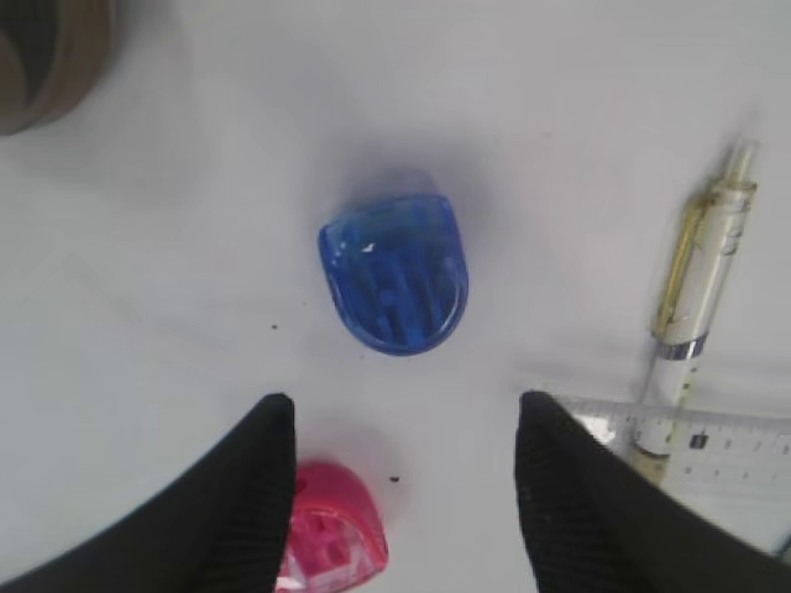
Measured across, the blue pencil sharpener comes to 3.4 cm.
